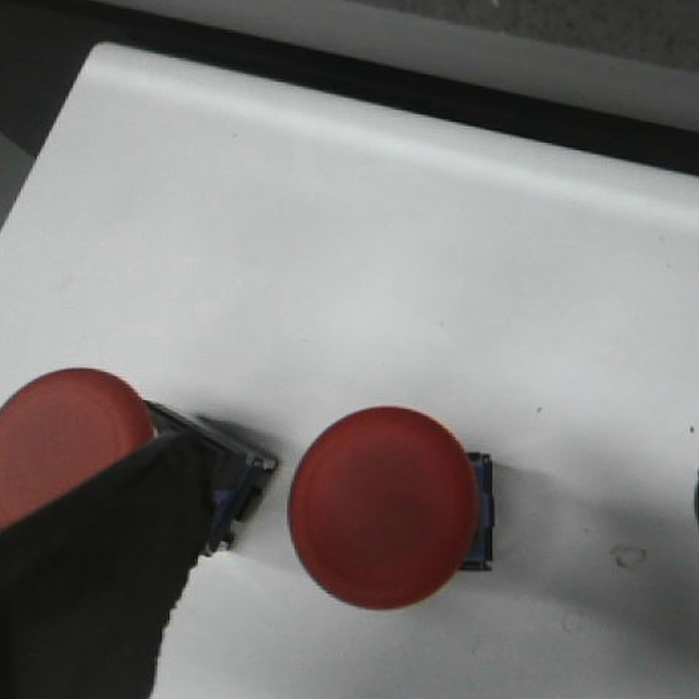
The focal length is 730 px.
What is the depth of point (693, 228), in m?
0.230
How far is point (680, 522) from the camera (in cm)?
20.5
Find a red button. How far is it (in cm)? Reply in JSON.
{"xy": [385, 494], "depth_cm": 14.3}
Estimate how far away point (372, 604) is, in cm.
13.9
